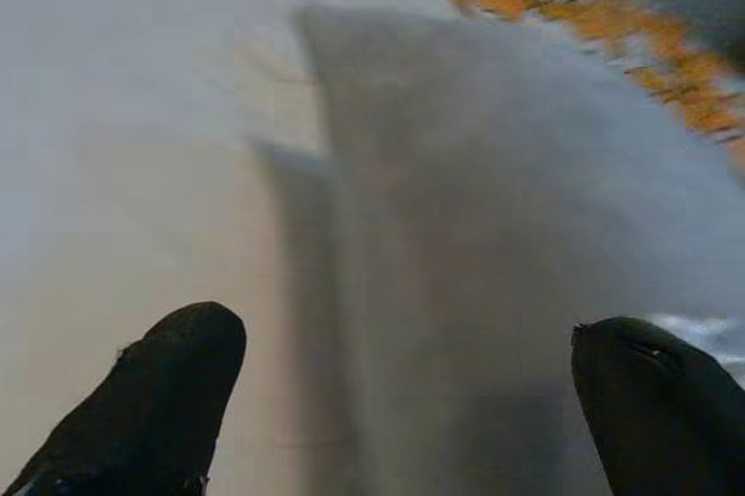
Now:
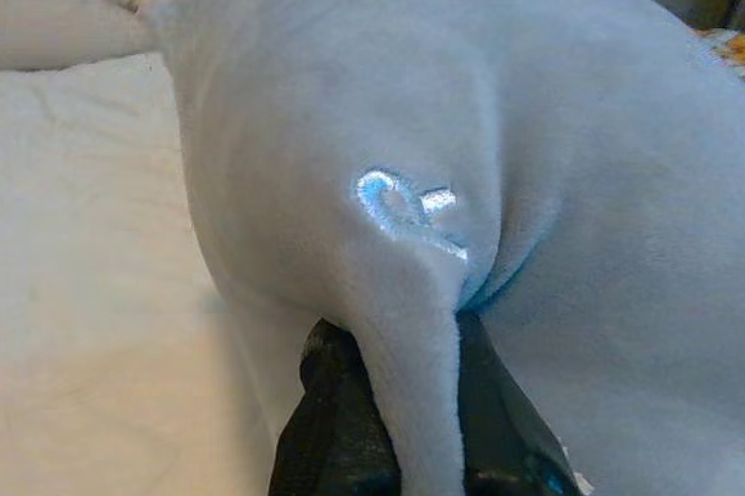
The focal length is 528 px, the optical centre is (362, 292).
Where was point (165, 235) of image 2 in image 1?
[187, 25]
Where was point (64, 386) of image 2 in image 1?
[50, 144]
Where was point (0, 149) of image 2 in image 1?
out of view
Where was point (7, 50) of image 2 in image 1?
out of view
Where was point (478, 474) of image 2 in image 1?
on the gripper
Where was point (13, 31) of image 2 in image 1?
out of view
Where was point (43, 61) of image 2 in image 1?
out of view
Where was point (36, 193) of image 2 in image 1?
out of view
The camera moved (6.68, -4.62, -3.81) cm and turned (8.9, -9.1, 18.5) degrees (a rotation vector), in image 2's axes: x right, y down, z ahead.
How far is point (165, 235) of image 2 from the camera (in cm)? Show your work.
In image 1: (187, 25)
Lens distortion: small
With the camera's turn undone = (187, 25) rotated by (-8.9, 9.1, -18.5) degrees = (227, 178)
Shift in x = 227 - 165 = 62 px
Pixels from centre = 227 - 362 = -135 px
Depth = (focal length * move right - pixels from centre * move ahead) / shift = (528 * 6.68 - (-135) * (-3.81)) / 62 = (3527.04 - 514.35) / 62 = 3012.69 / 62 = 48.6 cm
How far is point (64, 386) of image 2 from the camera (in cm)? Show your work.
In image 1: (50, 144)
Lens distortion: small
With the camera's turn undone = (50, 144) rotated by (-8.9, 9.1, -18.5) degrees = (142, 319)
Shift in x = 142 - 64 = 78 px
Pixels from centre = 142 - 362 = -220 px
Depth = (focal length * move right - pixels from centre * move ahead) / shift = (528 * 6.68 - (-220) * (-3.81)) / 78 = (3527.04 - 838.2) / 78 = 2688.84 / 78 = 34.5 cm
